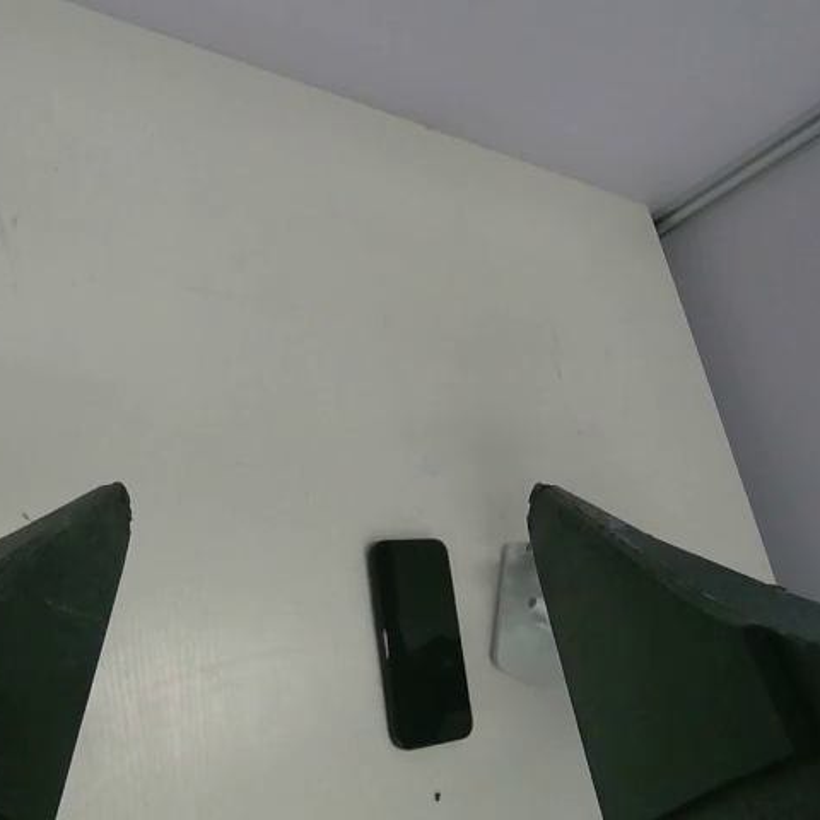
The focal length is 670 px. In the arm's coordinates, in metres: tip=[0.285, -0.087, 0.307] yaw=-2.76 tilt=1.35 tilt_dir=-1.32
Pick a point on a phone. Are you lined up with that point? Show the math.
Phone: at (427, 708)
Spot straight below the gripper: (69, 634)
Gap right in the image ≈ 0.250 m
Gap up in the image ≈ -0.035 m
Image right, in the arm's axes = (cos(yaw), sin(yaw)) = (cos(-2.76), sin(-2.76)) = (-0.928, -0.372)
Image up, in the arm's axes = (-sin(yaw), cos(yaw)) = (0.372, -0.928)
Move = gap right · image right + gap up · image up = 0.250 · (-0.928, -0.372) + (-0.035) · (0.372, -0.928) = (-0.245, -0.061) m
Target = tip + move = (0.285, -0.087) + (-0.245, -0.061) = (0.040, -0.148) m
Length of the move = √((-0.245)² + (-0.061)²) = 0.252 m
Lined up (within 0.02 m)? 0.252 ≥ 0.02, so no
